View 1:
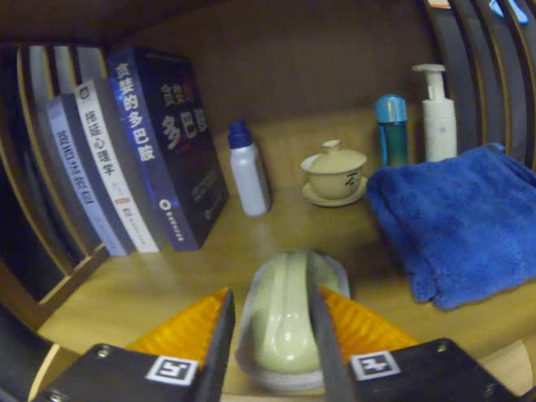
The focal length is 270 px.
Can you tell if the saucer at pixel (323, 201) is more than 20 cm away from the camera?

Yes

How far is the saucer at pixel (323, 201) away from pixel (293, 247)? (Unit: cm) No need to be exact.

The distance from the saucer at pixel (323, 201) to pixel (293, 247) is 9 cm.

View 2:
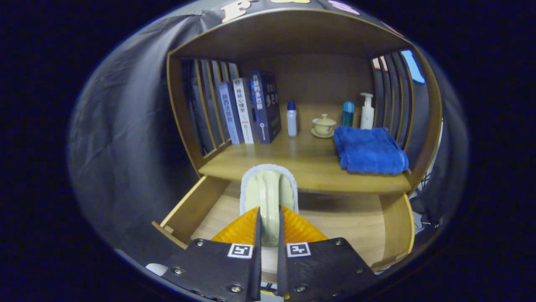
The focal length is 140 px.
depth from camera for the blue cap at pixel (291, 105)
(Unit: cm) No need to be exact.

Looking through the camera, the blue cap at pixel (291, 105) is about 44 cm away.

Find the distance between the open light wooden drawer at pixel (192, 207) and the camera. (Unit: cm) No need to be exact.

The open light wooden drawer at pixel (192, 207) sits 29 cm from the camera.

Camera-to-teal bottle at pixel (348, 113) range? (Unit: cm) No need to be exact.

The depth at the teal bottle at pixel (348, 113) is 38 cm.

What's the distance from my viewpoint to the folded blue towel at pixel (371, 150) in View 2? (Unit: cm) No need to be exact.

Relative to the camera, the folded blue towel at pixel (371, 150) in View 2 sits at a depth of 25 cm.

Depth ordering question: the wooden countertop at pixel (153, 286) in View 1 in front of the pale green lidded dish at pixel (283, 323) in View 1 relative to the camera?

No

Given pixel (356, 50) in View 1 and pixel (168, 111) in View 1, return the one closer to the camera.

Looking at pixel (356, 50) in View 1 and pixel (168, 111) in View 1, what sits nearer the lens is pixel (168, 111) in View 1.

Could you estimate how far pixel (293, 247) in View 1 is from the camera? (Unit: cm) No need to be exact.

The estimated depth of pixel (293, 247) in View 1 from the camera is 28 cm.

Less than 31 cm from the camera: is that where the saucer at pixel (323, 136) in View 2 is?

No

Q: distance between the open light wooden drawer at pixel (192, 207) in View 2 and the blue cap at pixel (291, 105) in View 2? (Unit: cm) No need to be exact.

Taking depth into account, the open light wooden drawer at pixel (192, 207) in View 2 and the blue cap at pixel (291, 105) in View 2 are 47 cm apart.

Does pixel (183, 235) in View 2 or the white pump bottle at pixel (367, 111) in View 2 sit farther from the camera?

As for pixel (183, 235) in View 2 and the white pump bottle at pixel (367, 111) in View 2, the farther away is the white pump bottle at pixel (367, 111) in View 2.

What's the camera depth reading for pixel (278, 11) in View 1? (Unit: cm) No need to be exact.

By my estimate, pixel (278, 11) in View 1 is 31 cm from the camera.

